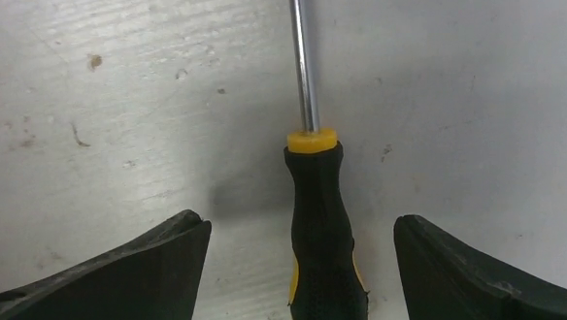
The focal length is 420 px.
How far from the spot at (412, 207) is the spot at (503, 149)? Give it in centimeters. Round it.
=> 4 centimeters.
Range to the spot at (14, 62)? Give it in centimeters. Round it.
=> 14 centimeters.
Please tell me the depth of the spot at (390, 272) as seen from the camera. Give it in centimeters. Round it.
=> 17 centimeters.
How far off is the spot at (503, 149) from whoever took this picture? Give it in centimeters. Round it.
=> 15 centimeters.
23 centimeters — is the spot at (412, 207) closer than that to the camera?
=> Yes.
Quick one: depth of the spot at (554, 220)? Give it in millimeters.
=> 163 millimeters.
